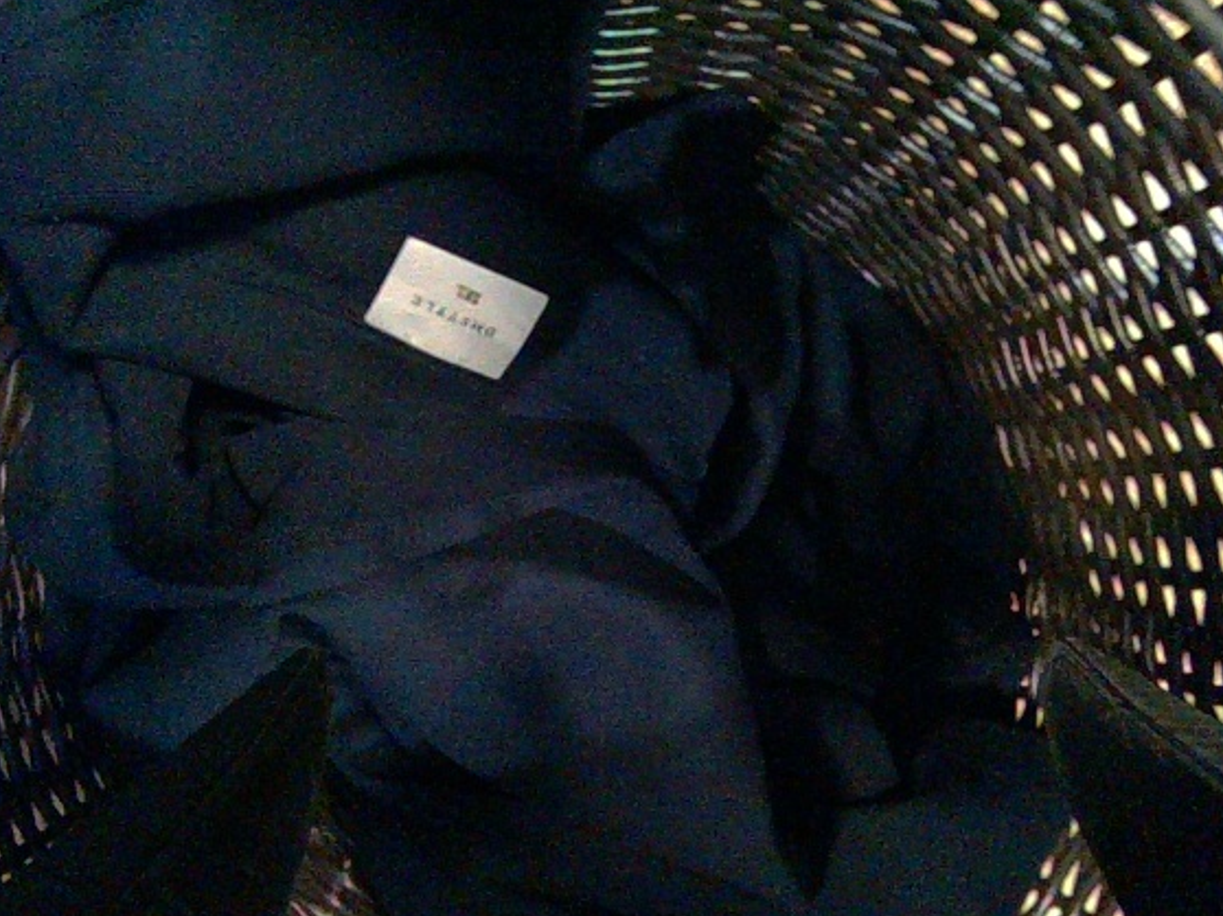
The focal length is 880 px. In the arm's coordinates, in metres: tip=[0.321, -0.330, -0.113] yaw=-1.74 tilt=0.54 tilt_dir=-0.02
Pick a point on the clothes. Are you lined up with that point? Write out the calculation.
Clothes: pixel (544, 594)
Going straight down, the gripper lands at: (661, 569)
Error right in the image ≈ -0.027 m
Error up in the image ≈ -0.005 m
Image right, in the arm's axes = (cos(yaw), sin(yaw)) = (cos(-1.74), sin(-1.74)) = (-0.168, -0.986)
Image up, in the arm's axes = (-sin(yaw), cos(yaw)) = (0.986, -0.168)
Move = error right * image right + error up * image up = -0.027 * (-0.168, -0.986) + (-0.005) * (0.986, -0.168) = (0.000, 0.027) m
Goal = tip + move = (0.321, -0.330) + (0.000, 0.027) = (0.321, -0.303) m
Distance to move = sqrt(0.000^2 + 0.027^2) = 0.027 m
Lined up (within 0.02 m)? 0.027 >= 0.02, so no
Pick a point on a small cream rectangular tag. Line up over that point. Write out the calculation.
Small cream rectangular tag: pixel (456, 305)
Going straight down, the gripper lands at: (661, 569)
Error right in the image ≈ -0.049 m
Error up in the image ≈ 0.063 m
Image right, in the arm's axes = (cos(yaw), sin(yaw)) = (cos(-1.74), sin(-1.74)) = (-0.168, -0.986)
Image up, in the arm's axes = (-sin(yaw), cos(yaw)) = (0.986, -0.168)
Move = error right * image right + error up * image up = -0.049 * (-0.168, -0.986) + 0.063 * (0.986, -0.168) = (0.070, 0.038) m
Goal = tip + move = (0.321, -0.330) + (0.070, 0.038) = (0.391, -0.292) m
Distance to move = sqrt(0.070^2 + 0.038^2) = 0.080 m
Lined up before moving (within 0.02 m)? 0.080 >= 0.02, so no
